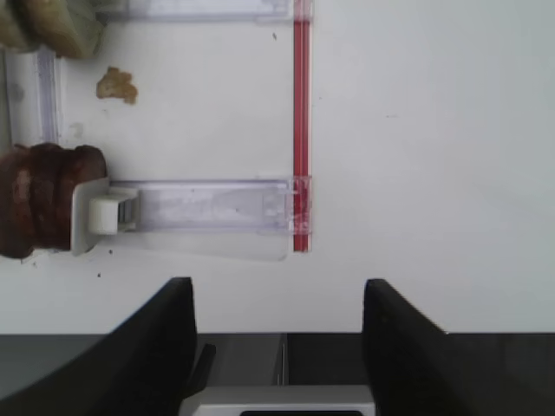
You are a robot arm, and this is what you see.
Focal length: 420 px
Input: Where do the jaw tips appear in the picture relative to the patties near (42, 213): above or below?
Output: below
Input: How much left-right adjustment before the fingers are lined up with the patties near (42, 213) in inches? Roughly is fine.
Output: 5 left
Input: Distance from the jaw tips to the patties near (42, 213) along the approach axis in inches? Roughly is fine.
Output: 4
